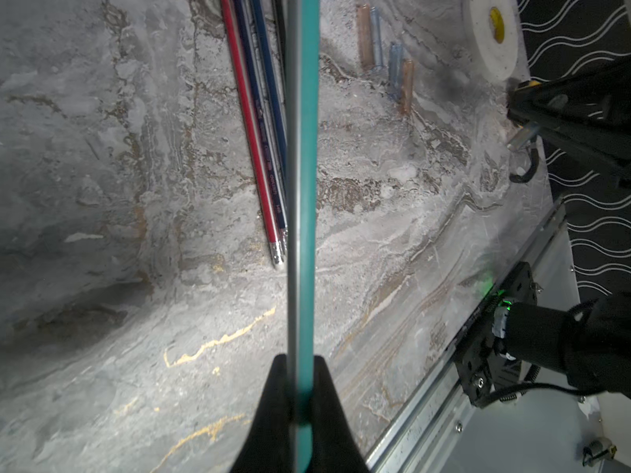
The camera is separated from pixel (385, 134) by 9.4 inches.
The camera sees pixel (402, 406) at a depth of 10.2 inches.
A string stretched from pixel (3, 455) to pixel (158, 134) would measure 5.9 inches.
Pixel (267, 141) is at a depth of 6.8 inches.
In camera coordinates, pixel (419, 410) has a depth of 10.8 inches.
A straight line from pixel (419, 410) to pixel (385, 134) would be 9.9 inches long.
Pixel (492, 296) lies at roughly 13.8 inches from the camera.
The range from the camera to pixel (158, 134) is 5.4 inches.
